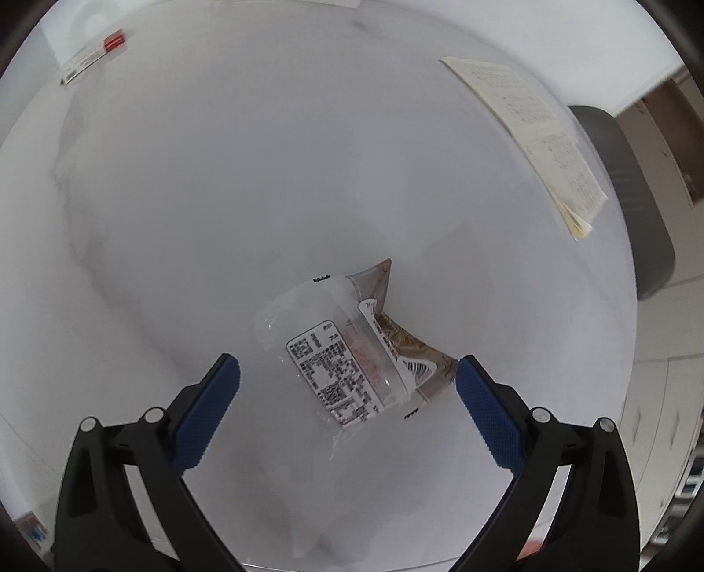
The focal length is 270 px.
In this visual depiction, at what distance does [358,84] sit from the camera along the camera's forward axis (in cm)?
21.1

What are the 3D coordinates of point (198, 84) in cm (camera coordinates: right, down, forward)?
(-14.6, -19.9, 17.9)

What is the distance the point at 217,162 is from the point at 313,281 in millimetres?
118

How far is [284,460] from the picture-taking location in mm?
145

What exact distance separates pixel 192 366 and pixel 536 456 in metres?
0.176

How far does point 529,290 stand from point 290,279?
0.205 metres

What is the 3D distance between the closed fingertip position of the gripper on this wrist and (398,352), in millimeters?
28

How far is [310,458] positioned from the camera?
0.489ft

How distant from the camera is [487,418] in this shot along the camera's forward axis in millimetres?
78

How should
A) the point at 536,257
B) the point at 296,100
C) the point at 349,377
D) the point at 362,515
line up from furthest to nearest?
the point at 536,257 → the point at 296,100 → the point at 362,515 → the point at 349,377

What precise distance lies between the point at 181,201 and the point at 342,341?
14.9 cm

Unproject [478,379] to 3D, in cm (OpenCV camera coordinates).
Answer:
(4.9, 3.5, 8.8)

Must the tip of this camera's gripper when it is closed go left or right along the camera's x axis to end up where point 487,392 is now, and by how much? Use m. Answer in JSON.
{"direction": "right", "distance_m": 0.050}

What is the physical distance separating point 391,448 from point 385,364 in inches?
3.09

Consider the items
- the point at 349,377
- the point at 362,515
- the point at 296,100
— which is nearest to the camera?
the point at 349,377

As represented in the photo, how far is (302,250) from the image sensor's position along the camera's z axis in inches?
6.77

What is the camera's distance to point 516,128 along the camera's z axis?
250 mm

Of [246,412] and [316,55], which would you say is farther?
[316,55]

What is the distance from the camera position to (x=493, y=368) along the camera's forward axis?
186mm

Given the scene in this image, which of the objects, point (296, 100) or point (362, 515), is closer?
point (362, 515)

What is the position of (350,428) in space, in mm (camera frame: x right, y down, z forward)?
(2, 92, 158)

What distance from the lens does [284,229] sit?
0.172 m

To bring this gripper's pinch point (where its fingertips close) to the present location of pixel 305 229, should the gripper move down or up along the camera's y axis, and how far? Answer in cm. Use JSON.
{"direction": "up", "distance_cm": 7.2}

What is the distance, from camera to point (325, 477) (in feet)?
0.486

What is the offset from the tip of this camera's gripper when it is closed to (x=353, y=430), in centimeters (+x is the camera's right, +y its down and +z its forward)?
(0.4, 5.8, 2.8)

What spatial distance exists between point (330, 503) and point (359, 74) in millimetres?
377
